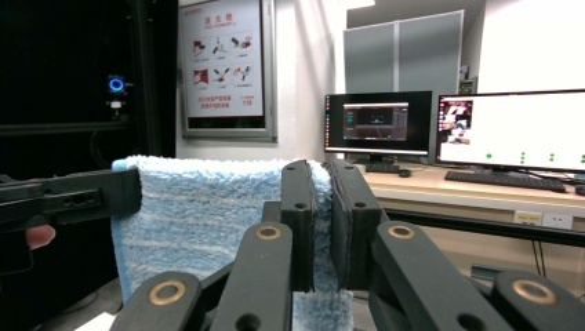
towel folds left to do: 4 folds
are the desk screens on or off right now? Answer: They're on, both showing something.
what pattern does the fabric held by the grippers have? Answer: It has pale stripes on a fluffy light blue surface.
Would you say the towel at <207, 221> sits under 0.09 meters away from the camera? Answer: no
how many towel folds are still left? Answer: There are 4 folds left to do.
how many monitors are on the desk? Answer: Two monitors
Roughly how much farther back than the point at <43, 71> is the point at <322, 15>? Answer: 0.51 meters
